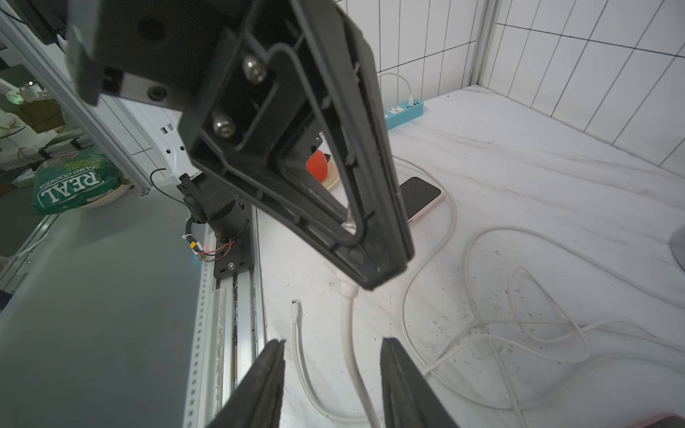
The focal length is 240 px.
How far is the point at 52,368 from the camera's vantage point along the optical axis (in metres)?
0.368

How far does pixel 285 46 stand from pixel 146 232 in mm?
642

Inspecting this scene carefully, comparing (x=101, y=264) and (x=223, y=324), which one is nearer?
(x=223, y=324)

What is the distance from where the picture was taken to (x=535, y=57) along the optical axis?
576 millimetres

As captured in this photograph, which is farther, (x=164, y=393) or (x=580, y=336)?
(x=164, y=393)

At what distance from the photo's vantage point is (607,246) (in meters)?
0.342

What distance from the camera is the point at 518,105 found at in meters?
0.626

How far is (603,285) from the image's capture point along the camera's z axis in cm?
30.9

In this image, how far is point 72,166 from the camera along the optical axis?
612mm

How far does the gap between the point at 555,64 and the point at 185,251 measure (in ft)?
2.918

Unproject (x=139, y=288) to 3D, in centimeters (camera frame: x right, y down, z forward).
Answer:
(-35.8, 12.8, 44.2)

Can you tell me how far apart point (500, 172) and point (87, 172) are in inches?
37.78

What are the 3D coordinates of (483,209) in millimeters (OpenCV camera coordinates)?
(266, -8, 423)

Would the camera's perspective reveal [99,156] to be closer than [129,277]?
No

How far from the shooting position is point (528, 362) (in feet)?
0.887

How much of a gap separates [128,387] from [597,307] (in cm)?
62.0

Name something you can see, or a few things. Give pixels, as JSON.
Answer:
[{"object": "white charging cable", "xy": [350, 300]}]

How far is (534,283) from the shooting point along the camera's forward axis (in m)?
0.326
